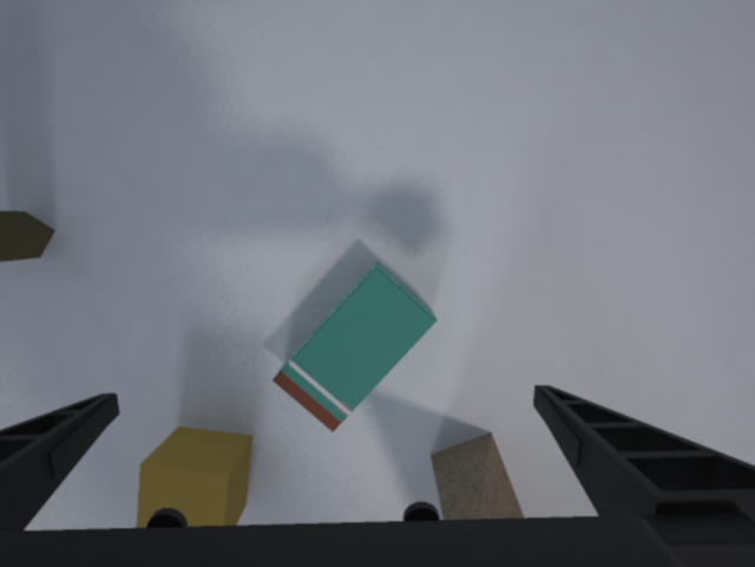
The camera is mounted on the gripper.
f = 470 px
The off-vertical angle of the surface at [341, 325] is 90°.
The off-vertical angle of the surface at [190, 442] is 0°.
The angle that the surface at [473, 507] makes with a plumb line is 0°.
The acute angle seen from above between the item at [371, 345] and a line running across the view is 48°.
